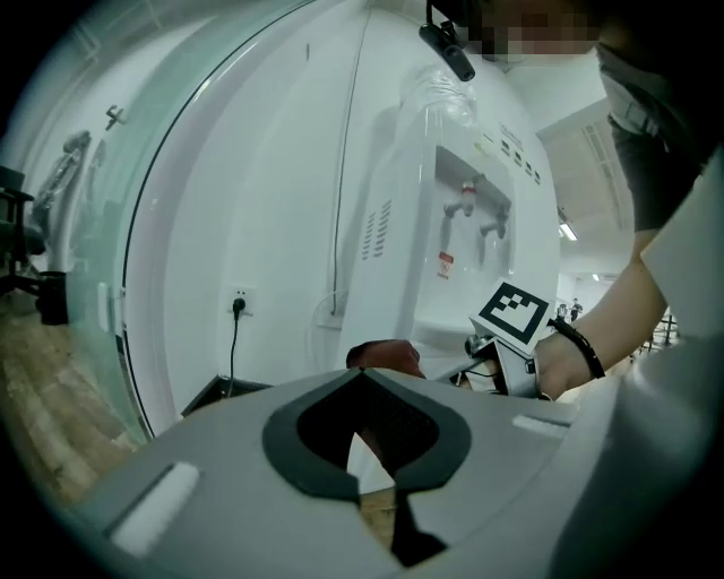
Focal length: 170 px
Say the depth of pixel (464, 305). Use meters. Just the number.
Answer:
0.292
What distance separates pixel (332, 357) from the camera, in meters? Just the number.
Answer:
0.521
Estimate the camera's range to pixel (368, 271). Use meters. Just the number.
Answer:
0.371
